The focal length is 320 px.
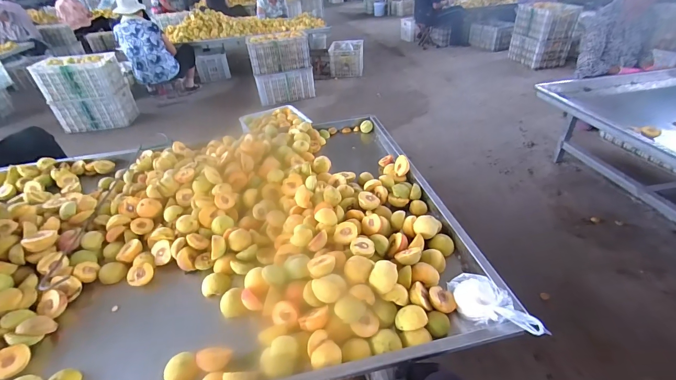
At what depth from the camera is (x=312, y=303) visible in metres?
0.697

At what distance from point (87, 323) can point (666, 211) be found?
234.0 cm

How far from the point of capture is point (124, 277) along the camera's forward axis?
2.823 ft

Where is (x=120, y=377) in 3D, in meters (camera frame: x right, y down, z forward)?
(-0.444, 0.383, 0.657)

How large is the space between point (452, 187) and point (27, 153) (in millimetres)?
2452

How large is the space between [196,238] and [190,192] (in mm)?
224

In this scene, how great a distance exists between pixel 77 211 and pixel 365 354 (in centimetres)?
93.0

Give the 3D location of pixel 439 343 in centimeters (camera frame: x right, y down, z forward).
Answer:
(19.7, 29.7, 62.4)

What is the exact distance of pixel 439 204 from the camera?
970 millimetres

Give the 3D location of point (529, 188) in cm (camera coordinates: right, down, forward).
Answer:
(109.6, -1.0, 184.4)

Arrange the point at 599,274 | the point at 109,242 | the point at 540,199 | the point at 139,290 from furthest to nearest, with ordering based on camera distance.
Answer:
the point at 540,199 → the point at 599,274 → the point at 109,242 → the point at 139,290

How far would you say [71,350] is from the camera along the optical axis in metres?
0.721

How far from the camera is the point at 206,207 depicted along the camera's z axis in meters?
0.971

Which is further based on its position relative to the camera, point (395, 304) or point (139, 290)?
point (139, 290)

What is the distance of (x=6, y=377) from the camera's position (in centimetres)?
64.9

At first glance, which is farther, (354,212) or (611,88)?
(611,88)

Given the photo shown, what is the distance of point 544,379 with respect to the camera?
0.931 m

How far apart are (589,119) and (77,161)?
239.2 centimetres

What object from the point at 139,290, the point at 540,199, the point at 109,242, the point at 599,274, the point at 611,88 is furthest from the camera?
the point at 611,88

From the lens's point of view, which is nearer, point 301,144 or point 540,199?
point 301,144

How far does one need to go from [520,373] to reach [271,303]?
2.520 ft

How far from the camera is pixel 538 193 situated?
1794 mm

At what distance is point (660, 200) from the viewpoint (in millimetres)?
1540
